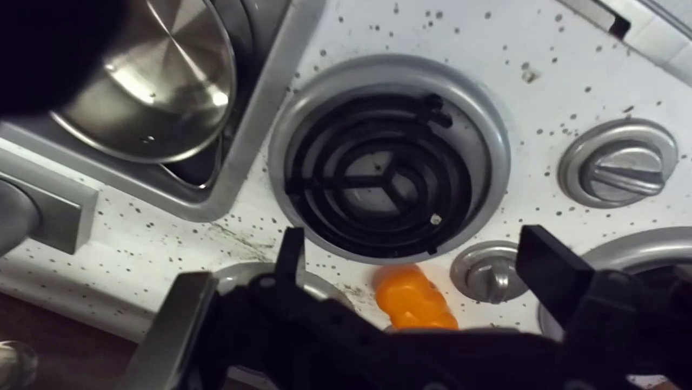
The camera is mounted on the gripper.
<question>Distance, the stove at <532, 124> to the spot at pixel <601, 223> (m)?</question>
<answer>0.081m.</answer>
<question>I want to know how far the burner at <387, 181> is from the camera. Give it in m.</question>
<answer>0.220m.</answer>
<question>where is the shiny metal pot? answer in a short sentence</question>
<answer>the metal pot is in the grey sink next to the stovetop.</answer>
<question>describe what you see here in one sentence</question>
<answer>a black gripper is over a speckled white stovetop with black coil burners, grey knobs, a lumpy orange object and a shiny metal pot in a sink.</answer>
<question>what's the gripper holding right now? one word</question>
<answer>nothing</answer>
